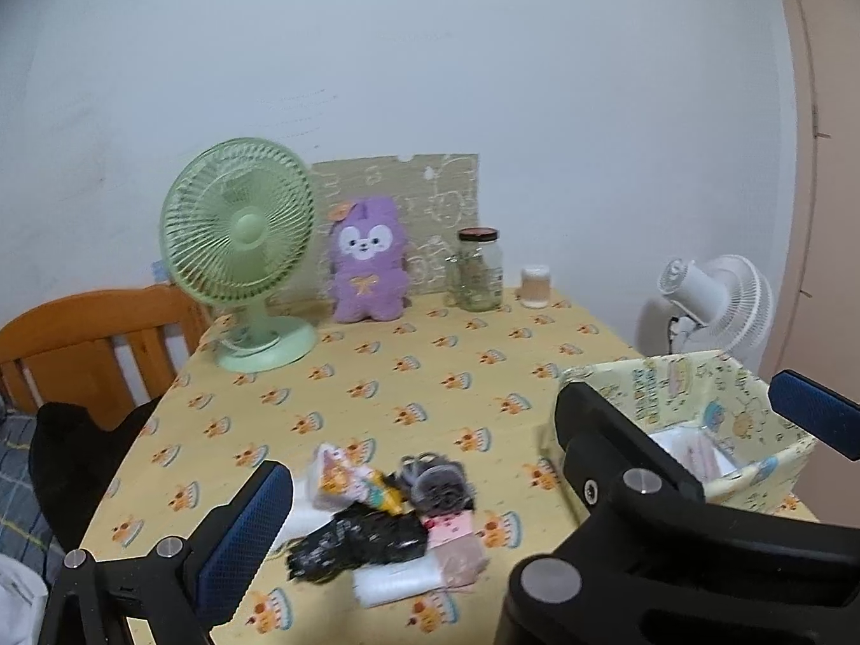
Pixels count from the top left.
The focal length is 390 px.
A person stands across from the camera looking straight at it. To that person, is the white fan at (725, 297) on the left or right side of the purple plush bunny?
left
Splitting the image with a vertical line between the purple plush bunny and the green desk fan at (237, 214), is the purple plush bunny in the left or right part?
right
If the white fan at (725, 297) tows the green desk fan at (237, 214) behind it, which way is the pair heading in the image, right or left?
right
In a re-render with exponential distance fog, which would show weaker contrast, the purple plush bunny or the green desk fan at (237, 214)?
the purple plush bunny
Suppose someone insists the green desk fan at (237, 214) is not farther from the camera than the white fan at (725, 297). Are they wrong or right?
right
